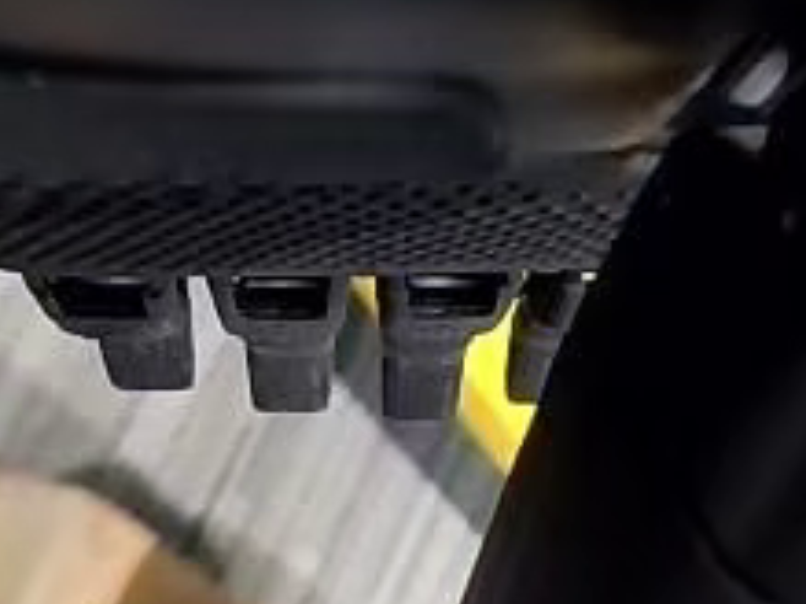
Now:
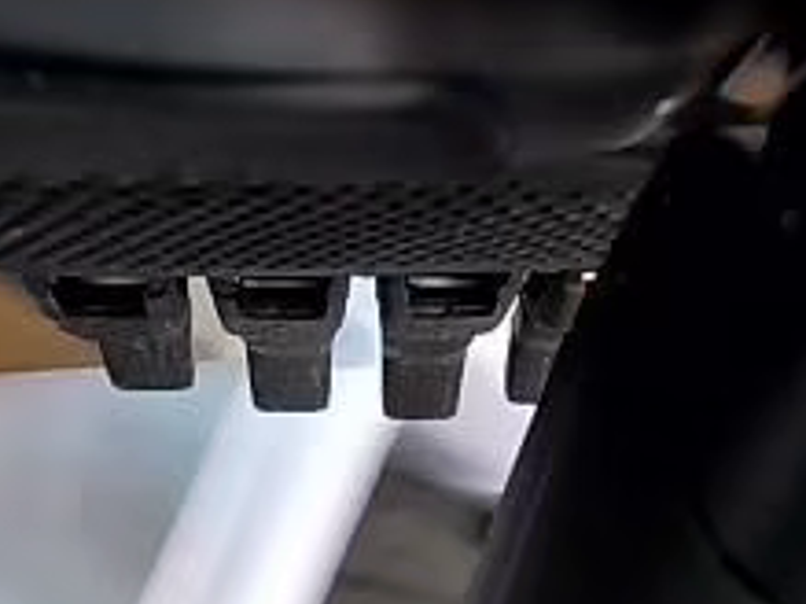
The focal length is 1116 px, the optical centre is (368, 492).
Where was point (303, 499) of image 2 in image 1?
out of view
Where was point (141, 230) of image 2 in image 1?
on the gripper
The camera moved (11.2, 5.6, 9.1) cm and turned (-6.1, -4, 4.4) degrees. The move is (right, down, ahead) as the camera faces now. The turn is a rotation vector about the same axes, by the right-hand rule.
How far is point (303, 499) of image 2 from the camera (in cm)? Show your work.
In image 1: out of view, so can't triangulate
Depth by eye ≈ 24.7 cm
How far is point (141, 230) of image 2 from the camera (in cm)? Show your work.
In image 1: it moves with the camera, so can't triangulate
Depth by eye ≈ 8.9 cm
